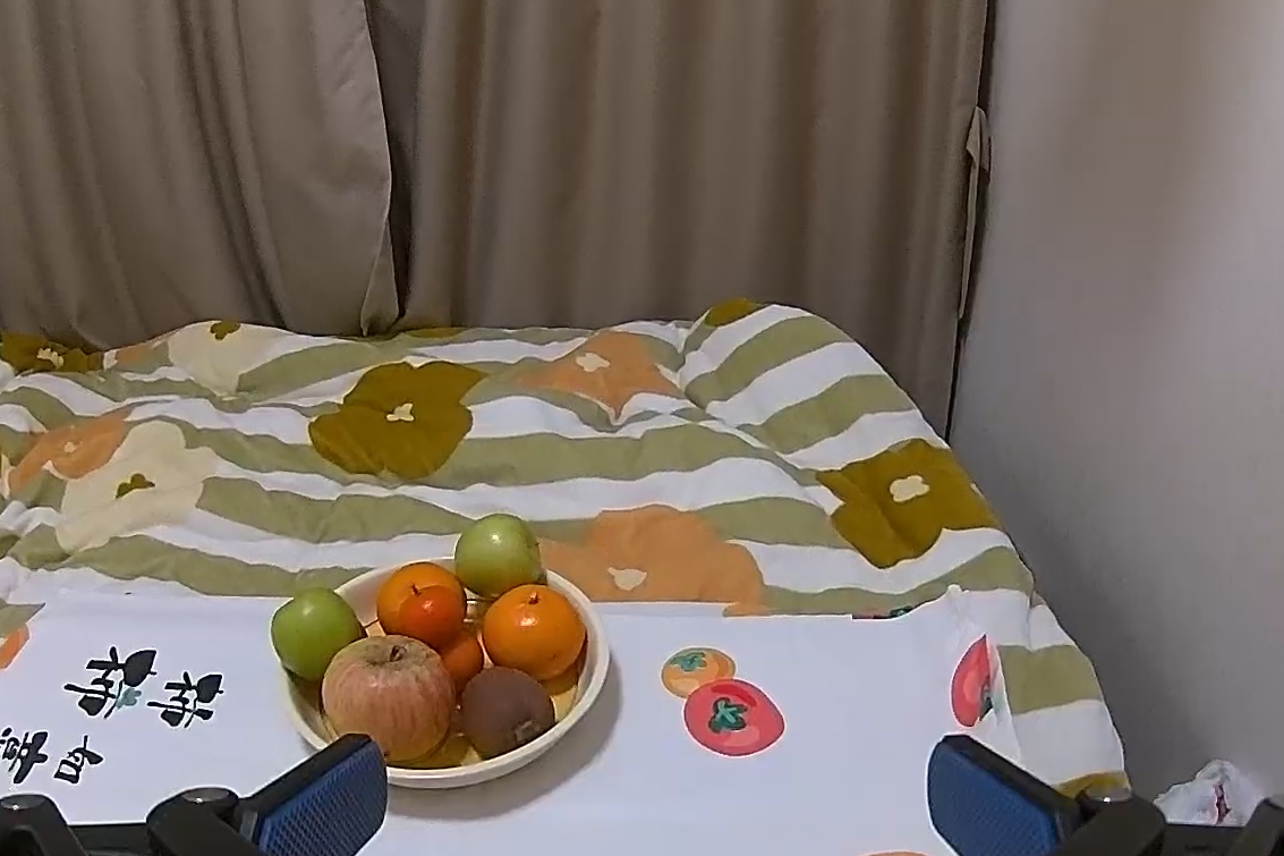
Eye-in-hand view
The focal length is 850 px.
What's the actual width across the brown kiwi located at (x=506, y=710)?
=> around 52 millimetres
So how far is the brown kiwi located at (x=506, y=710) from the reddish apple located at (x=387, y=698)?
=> around 65 millimetres
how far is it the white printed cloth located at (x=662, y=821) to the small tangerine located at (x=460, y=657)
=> around 151 millimetres
